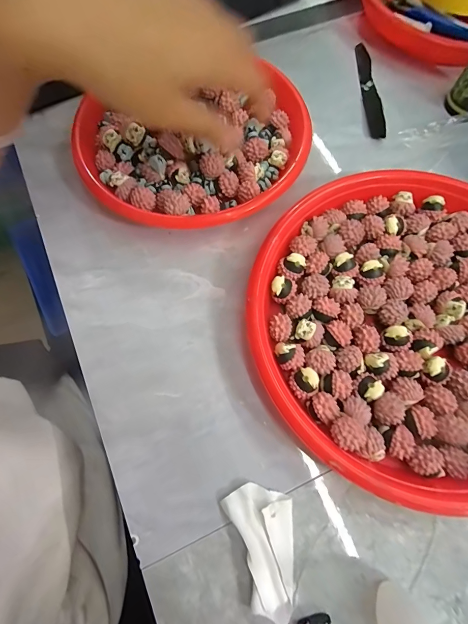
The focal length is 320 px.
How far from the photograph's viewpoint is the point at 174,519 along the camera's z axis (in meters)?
0.200

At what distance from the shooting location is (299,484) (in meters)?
0.206

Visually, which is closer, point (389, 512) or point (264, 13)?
point (389, 512)

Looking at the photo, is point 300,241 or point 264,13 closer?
point 300,241

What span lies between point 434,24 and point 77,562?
621 millimetres

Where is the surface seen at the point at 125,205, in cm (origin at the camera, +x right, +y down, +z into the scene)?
(-8.2, -8.0, 23.9)

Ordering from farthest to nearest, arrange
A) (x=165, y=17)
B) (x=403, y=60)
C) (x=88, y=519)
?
(x=403, y=60) → (x=88, y=519) → (x=165, y=17)

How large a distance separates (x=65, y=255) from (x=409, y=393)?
0.275 m

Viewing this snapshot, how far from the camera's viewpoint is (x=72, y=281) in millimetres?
250

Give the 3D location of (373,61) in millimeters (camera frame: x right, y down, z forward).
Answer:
(147, -263, 332)

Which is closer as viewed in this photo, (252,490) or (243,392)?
(252,490)

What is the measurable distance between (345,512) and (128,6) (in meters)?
0.294

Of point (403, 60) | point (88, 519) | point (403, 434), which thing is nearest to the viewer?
point (403, 434)

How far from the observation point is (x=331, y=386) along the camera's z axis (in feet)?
0.684

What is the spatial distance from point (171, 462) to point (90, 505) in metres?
0.161

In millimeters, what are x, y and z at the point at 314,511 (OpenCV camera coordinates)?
(51, 127, 201)

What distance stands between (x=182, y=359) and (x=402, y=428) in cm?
15.3

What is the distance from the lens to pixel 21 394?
285 mm

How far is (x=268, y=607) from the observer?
178mm

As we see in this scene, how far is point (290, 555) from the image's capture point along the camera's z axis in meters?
0.189

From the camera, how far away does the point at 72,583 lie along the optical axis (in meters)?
0.271

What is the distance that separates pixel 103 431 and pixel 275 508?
12.3 centimetres

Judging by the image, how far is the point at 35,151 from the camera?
295 millimetres
